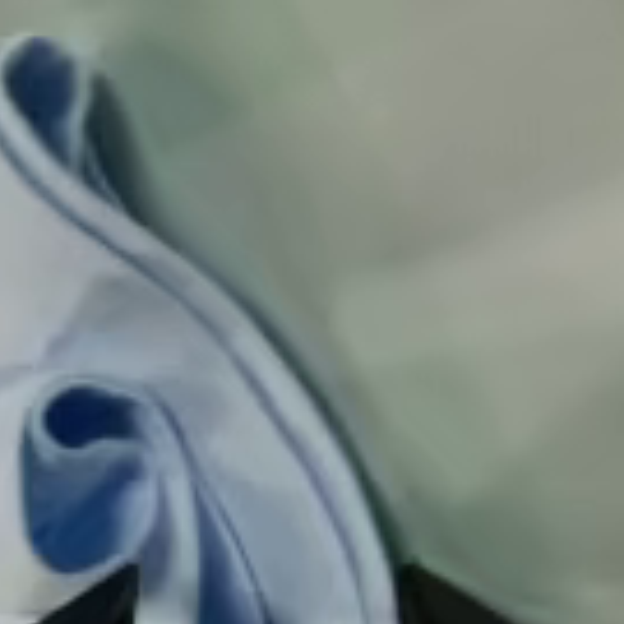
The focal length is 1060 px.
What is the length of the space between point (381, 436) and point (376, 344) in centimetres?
1.8

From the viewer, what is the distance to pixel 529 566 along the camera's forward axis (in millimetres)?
167

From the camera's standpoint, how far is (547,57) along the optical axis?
0.13 m

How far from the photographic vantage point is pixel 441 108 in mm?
142

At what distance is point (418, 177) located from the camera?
0.488ft

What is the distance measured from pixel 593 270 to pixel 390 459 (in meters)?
0.05

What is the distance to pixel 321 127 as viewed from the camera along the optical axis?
0.16 m

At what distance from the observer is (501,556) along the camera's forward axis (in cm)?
17.0

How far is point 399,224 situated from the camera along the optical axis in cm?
15.4

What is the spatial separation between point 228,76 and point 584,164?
0.06 metres

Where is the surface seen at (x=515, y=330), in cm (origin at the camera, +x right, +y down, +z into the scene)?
(2.8, 0.3, 14.9)

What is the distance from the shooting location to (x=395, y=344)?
0.17 m

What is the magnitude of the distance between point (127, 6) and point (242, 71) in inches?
0.97

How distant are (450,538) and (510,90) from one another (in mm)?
77

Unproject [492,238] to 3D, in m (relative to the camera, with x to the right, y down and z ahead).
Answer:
(0.024, -0.010, 0.145)

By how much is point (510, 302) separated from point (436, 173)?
0.02m

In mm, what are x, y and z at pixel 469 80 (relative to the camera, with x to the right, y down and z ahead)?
(20, -29, 138)

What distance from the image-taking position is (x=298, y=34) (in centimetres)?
15.2
